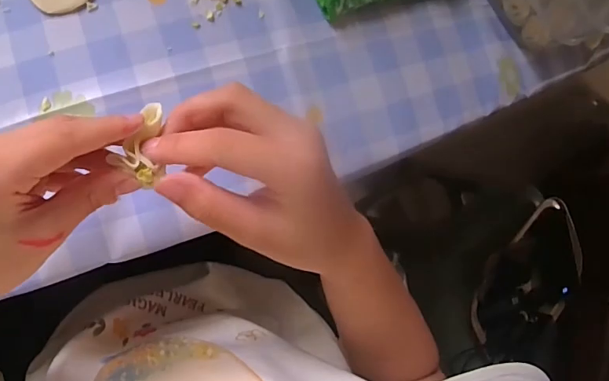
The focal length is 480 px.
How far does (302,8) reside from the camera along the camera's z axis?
0.29 metres

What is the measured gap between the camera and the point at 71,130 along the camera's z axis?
0.537ft

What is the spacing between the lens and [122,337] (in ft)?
0.98

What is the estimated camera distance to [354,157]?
303mm

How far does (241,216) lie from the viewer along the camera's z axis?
0.636ft

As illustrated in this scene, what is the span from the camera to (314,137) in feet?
0.66

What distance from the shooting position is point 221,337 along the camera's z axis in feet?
0.98
